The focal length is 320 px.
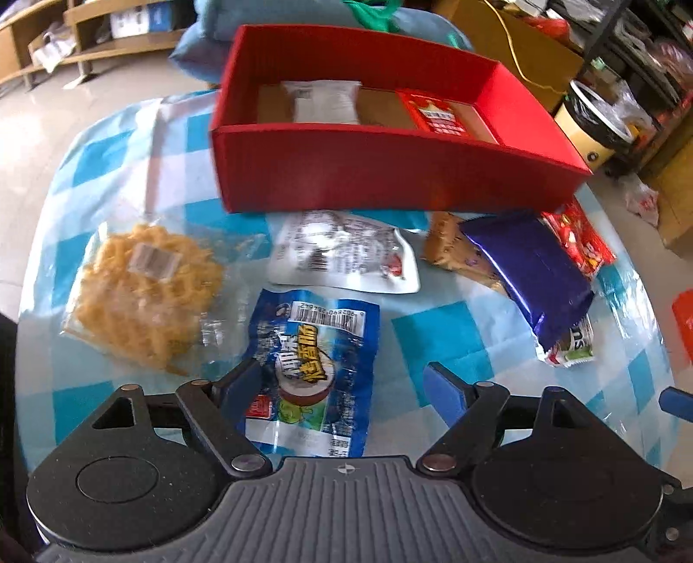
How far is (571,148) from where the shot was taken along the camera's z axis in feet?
0.673

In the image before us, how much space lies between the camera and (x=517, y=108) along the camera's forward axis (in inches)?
10.08

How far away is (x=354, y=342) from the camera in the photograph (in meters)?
0.165

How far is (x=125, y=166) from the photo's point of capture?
0.640 ft

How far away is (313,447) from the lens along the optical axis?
0.138 meters

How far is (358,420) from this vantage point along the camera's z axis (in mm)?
149

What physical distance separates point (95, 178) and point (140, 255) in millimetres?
128

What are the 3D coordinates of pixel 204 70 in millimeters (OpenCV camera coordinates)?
(-135, -212, 233)

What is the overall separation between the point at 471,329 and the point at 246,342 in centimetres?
13.3

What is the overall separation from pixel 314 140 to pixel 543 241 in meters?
0.172

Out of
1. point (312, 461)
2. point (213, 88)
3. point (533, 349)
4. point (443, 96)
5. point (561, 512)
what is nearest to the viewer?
point (561, 512)

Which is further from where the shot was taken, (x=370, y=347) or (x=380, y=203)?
(x=380, y=203)

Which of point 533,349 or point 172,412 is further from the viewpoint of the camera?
point 533,349

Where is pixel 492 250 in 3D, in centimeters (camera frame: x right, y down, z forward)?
(9.4, -2.7, 19.2)

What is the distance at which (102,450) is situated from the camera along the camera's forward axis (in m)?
0.052

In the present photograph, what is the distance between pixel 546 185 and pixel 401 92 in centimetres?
16.9

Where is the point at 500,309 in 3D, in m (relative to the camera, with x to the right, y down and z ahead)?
(0.104, 0.011, 0.201)

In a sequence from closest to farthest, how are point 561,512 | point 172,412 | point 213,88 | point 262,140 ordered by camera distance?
point 561,512
point 172,412
point 262,140
point 213,88

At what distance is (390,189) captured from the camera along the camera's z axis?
197 mm

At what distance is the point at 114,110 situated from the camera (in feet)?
1.898

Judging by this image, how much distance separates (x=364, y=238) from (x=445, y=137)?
0.247ft
